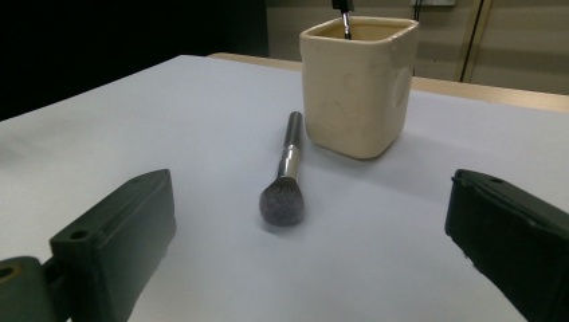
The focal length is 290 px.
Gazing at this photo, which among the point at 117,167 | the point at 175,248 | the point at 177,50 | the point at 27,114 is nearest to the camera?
the point at 175,248

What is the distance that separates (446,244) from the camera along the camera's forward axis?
0.191 metres

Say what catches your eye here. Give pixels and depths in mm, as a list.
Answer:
- cream square cup (357, 83): 225 mm
- dark brush handle (344, 14): 280 mm
- black-handled makeup brush (286, 177): 233 mm

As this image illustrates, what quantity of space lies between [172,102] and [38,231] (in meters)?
0.244

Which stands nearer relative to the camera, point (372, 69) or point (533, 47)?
point (372, 69)

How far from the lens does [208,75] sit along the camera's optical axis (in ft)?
1.698

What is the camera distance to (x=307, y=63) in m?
0.247

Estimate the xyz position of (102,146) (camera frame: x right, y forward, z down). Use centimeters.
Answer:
(-21.7, 34.8, -1.6)

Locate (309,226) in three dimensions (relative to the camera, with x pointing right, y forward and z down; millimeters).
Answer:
(19, 217, 49)

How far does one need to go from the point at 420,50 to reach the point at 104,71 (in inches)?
51.25

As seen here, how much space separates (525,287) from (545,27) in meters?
1.471

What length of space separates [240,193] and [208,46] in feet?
3.514

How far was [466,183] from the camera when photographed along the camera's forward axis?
0.262ft

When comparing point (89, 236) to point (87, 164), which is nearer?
point (89, 236)

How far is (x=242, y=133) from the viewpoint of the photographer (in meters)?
0.339

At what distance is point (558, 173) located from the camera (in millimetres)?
232

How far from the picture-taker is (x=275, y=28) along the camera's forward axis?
5.602ft

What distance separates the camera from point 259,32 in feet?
4.436
